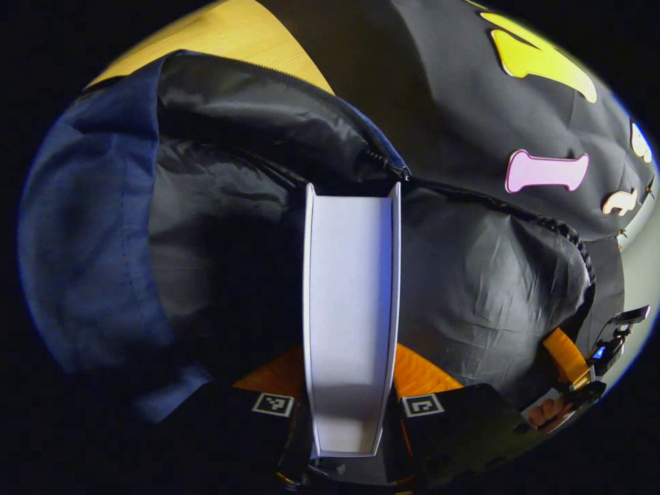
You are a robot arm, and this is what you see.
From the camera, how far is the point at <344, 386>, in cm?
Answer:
8.4 cm
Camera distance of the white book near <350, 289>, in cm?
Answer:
9.0 cm
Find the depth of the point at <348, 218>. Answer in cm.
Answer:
9.3 cm
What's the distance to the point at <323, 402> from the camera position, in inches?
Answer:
3.3 in
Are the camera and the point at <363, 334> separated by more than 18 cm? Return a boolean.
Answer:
false
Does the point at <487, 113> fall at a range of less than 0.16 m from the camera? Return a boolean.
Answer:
false
